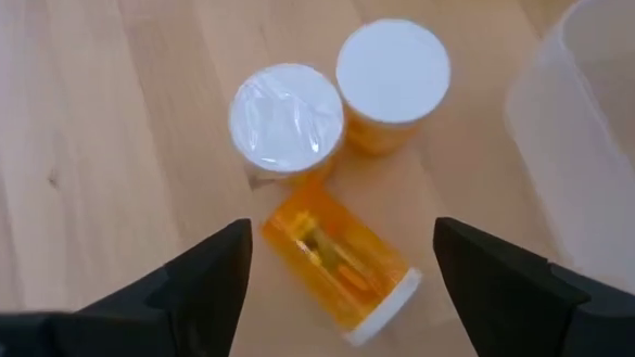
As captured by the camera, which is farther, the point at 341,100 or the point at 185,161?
the point at 185,161

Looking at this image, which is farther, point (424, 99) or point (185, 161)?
point (185, 161)

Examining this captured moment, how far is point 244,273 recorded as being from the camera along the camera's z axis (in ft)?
0.340

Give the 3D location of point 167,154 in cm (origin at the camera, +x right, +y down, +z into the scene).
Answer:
(-8.7, -1.4, 20.4)

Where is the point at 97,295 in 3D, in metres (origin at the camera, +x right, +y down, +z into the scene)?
(-0.120, 0.064, 0.190)

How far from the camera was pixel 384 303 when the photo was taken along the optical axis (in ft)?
0.468

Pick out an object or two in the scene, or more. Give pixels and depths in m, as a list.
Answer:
- toppled orange bottle (340, 259): 0.159 m

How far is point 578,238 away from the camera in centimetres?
18.4

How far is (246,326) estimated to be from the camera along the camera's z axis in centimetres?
18.4

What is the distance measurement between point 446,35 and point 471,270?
0.559 feet

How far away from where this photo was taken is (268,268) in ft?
0.620

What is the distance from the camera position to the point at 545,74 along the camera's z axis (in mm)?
203

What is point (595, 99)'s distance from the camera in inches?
7.83

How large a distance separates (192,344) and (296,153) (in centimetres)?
7.8

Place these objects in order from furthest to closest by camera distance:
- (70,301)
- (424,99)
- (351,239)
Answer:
(70,301)
(351,239)
(424,99)

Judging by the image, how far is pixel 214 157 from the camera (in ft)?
0.663

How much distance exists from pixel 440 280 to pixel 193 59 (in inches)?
7.53

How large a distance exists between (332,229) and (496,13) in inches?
6.58
